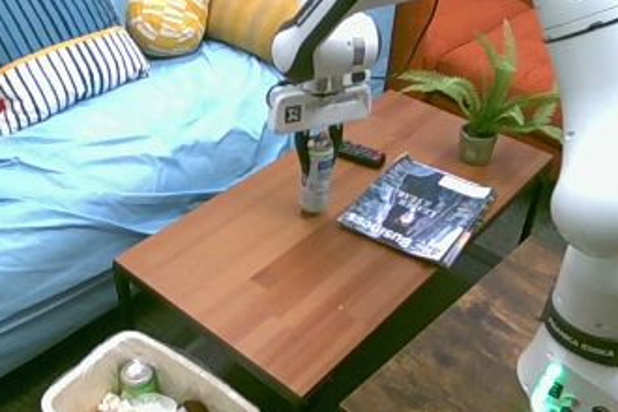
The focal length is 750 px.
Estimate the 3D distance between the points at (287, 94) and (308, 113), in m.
0.057
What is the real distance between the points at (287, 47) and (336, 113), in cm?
24.4
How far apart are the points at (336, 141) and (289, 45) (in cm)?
29.8
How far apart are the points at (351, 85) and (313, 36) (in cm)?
24.6
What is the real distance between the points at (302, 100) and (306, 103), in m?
0.013
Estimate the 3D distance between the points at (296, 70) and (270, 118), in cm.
18.4
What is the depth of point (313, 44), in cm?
109.9
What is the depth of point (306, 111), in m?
1.322
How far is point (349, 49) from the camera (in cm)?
116.3
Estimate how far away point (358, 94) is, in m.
1.352
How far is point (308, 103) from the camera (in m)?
1.320
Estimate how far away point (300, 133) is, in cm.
134.6
